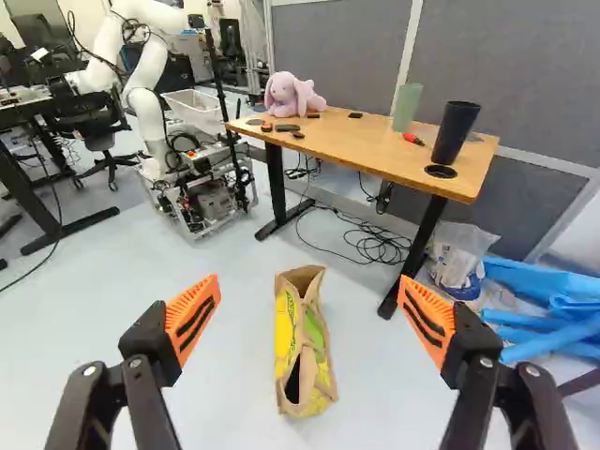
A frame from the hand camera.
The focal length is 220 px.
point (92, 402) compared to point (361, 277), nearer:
Point (92, 402)
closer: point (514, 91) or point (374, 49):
Point (514, 91)
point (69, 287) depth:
117.0cm
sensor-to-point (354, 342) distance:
97.3cm
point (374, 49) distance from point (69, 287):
196.3cm
